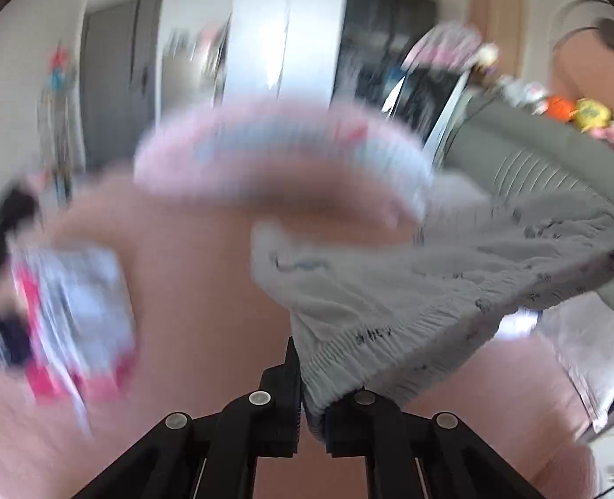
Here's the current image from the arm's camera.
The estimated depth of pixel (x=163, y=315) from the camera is 44.8 cm.
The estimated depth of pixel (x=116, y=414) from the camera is 26.8 cm.
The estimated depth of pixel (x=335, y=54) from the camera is 161.5 cm.
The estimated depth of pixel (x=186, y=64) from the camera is 148.5 cm.
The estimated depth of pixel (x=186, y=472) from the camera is 4.8 cm.
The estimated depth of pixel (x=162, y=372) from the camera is 35.0 cm.
